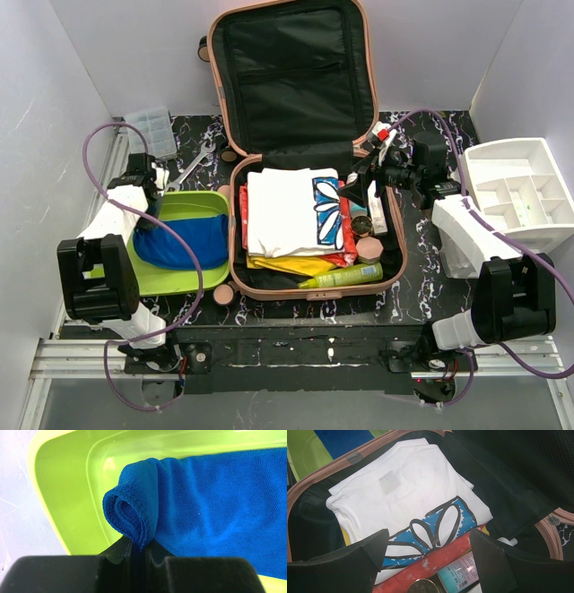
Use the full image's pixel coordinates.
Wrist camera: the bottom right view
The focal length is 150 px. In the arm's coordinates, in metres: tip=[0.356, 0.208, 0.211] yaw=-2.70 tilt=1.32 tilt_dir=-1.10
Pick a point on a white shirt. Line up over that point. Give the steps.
White shirt: pixel (398, 494)
Going straight down, the gripper lands at: (436, 551)
Offset right in the picture ≈ -0.070 m
Offset up in the picture ≈ 0.110 m
Picture right, in the arm's axes = (cos(yaw), sin(yaw)) = (cos(-2.70), sin(-2.70)) = (-0.904, -0.427)
Picture up, in the arm's axes = (-sin(yaw), cos(yaw)) = (0.427, -0.904)
Move = offset right × picture right + offset up × picture up = -0.070 × (-0.904, -0.427) + 0.110 × (0.427, -0.904) = (0.110, -0.070) m
Target = tip + move = (0.356, 0.208) + (0.110, -0.070) = (0.466, 0.138) m
Distance to move = √(0.110² + (-0.070)²) = 0.130 m
Lined up before the move (within 0.02 m)? 0.130 ≥ 0.02, so no
